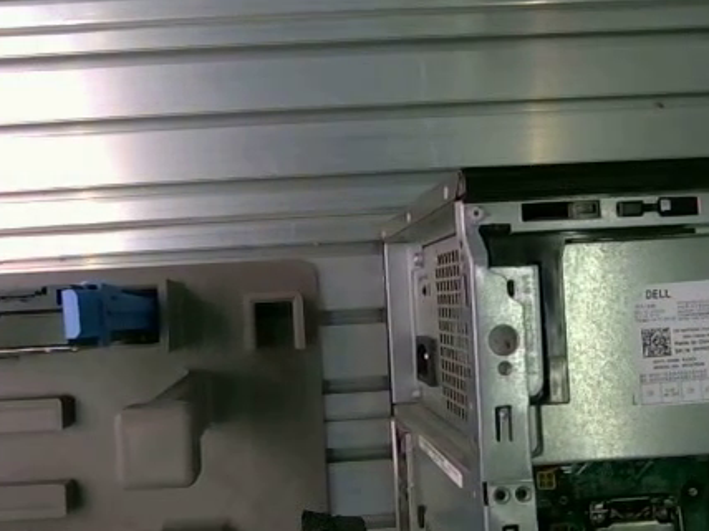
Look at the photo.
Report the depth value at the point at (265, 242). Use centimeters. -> about 38.1 cm
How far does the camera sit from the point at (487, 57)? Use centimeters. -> about 40.4 cm
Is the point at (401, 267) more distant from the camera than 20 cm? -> yep
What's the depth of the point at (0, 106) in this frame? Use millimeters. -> about 369 mm
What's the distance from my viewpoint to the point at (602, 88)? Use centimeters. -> about 41.1 cm
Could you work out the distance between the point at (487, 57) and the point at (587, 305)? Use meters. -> about 0.221 m
